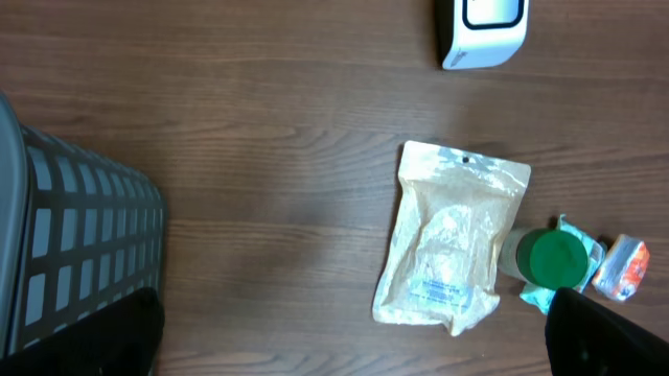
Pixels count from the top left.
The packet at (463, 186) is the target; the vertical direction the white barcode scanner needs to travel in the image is down.
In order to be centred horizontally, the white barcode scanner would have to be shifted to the left.
